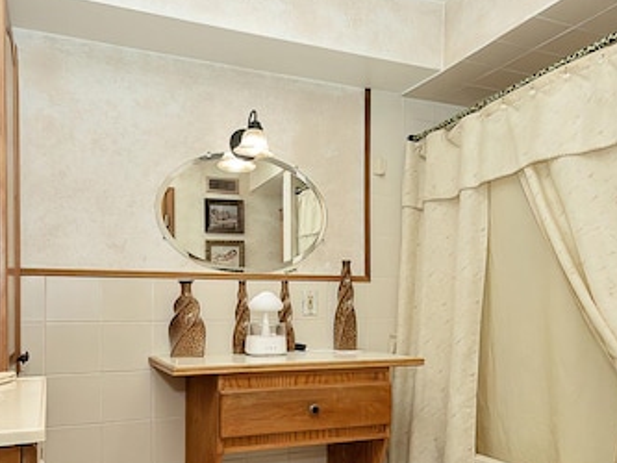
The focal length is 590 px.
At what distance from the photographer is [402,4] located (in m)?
2.68

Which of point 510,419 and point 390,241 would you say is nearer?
point 510,419

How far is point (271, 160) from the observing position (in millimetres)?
2754

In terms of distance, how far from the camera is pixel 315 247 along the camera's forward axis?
2.79m

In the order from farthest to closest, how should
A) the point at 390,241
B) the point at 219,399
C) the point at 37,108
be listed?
1. the point at 390,241
2. the point at 37,108
3. the point at 219,399

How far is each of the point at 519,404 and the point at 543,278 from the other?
0.52 m

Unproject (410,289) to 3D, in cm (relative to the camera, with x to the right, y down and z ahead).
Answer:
(50, 29, 288)

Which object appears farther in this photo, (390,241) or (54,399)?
(390,241)

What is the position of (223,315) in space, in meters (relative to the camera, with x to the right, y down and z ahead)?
(-0.37, 0.37, 2.58)

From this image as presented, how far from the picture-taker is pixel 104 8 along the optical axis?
2.21m

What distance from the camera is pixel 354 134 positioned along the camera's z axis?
2.95 metres

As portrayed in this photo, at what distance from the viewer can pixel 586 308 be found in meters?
1.94

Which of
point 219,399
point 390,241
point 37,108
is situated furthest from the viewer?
point 390,241

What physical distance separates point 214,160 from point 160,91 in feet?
1.16

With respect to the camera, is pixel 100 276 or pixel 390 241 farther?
pixel 390 241

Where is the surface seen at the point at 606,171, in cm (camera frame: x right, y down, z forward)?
(97, -19, 195)

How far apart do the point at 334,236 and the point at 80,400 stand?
1.33 metres

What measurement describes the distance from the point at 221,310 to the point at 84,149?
861 mm

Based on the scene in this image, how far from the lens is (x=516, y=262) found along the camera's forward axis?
2357 millimetres

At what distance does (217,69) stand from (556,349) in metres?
1.83

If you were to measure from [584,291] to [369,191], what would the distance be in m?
1.21

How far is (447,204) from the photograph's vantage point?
273cm

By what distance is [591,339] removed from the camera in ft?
6.64
